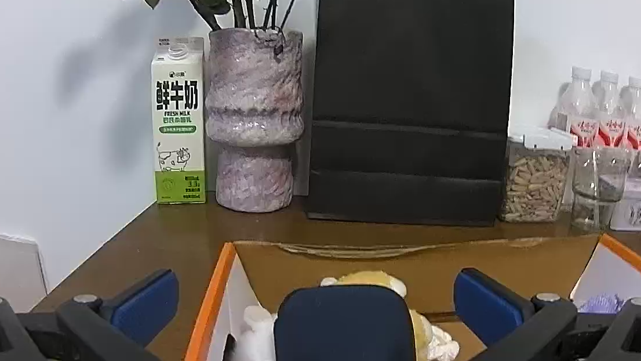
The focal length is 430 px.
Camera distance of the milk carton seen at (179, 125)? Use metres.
About 0.573 metres.
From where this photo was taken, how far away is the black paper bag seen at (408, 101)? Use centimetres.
About 53.2 centimetres.
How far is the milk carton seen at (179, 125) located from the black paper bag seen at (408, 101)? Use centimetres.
About 30.7 centimetres.
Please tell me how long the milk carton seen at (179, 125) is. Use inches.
About 9.2 inches.
